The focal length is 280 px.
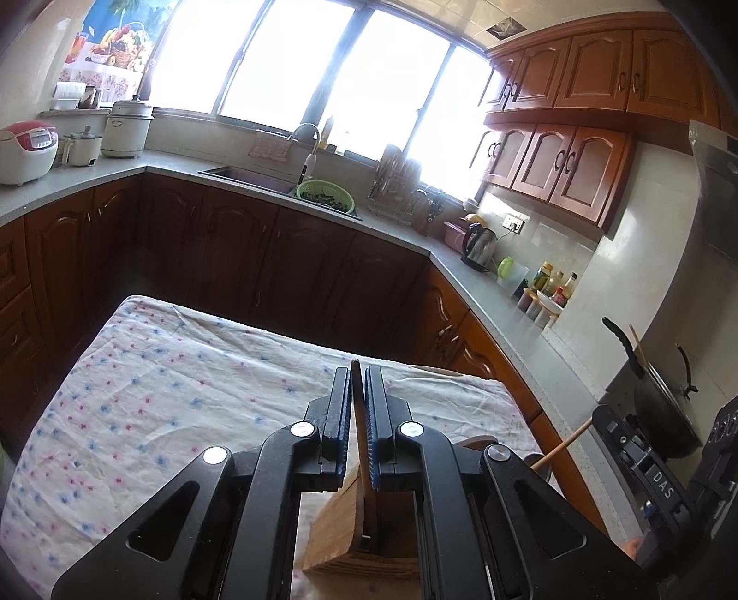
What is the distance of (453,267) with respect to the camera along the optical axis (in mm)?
1206

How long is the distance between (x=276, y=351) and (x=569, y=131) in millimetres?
1392

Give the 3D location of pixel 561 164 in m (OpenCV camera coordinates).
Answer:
(0.871, -0.586, 0.860)

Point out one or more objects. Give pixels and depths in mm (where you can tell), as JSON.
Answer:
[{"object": "steel kettle", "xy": [480, 243], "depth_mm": 1356}, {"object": "green plastic colander", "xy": [326, 195], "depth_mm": 1431}, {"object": "thin brown wooden handle", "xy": [358, 393]}, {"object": "wooden holder", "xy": [344, 531], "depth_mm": 136}, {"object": "black wok", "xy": [664, 411]}]

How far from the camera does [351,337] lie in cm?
148.1

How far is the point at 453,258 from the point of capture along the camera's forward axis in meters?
1.38

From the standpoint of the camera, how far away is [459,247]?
1518mm

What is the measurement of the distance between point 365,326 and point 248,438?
1.18m

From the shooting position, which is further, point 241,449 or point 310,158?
point 310,158

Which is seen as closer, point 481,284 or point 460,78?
point 481,284

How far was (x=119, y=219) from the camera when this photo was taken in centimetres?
89.0

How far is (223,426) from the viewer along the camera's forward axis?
27.8 cm

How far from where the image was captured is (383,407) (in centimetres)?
9.1

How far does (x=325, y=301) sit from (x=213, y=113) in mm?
1503

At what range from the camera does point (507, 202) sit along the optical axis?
1593 millimetres

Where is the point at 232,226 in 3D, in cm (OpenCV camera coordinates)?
(-54.4, -33.7, 114.8)

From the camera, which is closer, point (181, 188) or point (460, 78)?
point (181, 188)

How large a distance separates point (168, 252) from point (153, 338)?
3.551 feet
